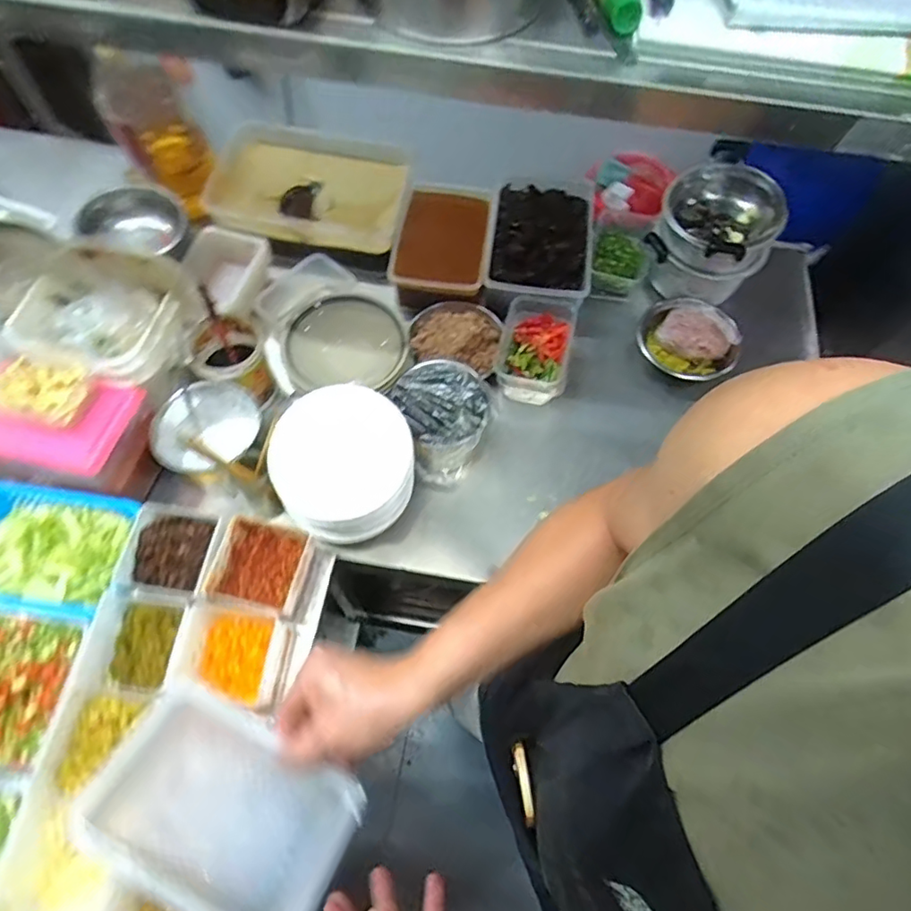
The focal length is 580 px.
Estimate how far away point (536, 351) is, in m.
0.970
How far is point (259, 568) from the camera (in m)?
0.764
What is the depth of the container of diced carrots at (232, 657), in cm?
75.1
